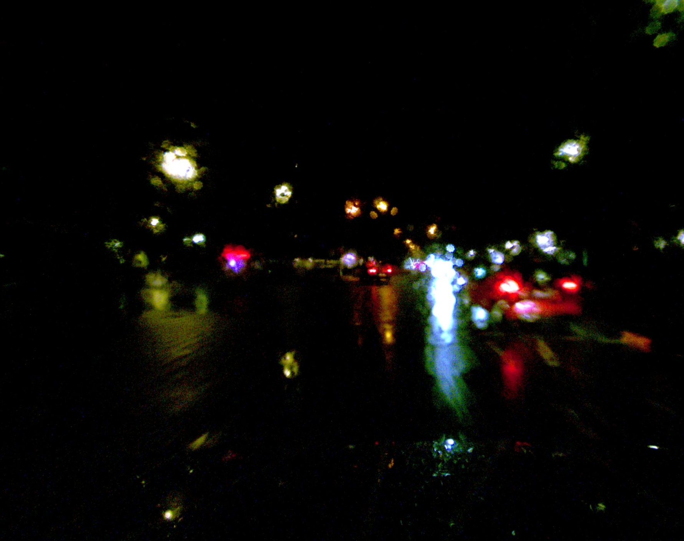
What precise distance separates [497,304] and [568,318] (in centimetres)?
139

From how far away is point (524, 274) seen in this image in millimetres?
6692

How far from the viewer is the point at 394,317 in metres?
9.80

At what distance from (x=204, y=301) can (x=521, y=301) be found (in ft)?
50.0

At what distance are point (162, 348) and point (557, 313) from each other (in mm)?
7879

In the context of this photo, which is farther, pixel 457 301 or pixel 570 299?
pixel 457 301

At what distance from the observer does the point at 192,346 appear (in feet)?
24.5

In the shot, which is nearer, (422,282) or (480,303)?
(480,303)

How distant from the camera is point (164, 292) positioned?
2333cm

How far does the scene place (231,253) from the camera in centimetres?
6625

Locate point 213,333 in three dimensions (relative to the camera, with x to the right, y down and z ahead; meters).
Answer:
(-3.02, 1.48, 8.85)

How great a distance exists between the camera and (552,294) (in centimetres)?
647

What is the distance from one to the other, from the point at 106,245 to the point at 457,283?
1634 cm

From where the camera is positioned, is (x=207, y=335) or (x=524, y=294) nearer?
(x=524, y=294)

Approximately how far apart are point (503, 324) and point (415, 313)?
3.56 meters

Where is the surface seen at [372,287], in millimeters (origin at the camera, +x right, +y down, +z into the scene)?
(1779, 978, 19904)

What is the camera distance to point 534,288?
6.49 metres

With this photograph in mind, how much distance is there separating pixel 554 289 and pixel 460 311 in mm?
3762

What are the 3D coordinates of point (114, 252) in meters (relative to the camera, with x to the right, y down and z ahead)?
(-6.67, -0.55, 11.37)

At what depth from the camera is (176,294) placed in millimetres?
21795

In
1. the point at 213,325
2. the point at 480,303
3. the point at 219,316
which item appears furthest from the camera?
the point at 219,316

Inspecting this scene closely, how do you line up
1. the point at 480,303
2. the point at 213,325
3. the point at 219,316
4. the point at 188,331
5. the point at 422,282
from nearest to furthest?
1. the point at 480,303
2. the point at 188,331
3. the point at 213,325
4. the point at 219,316
5. the point at 422,282

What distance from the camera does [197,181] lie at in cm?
7228
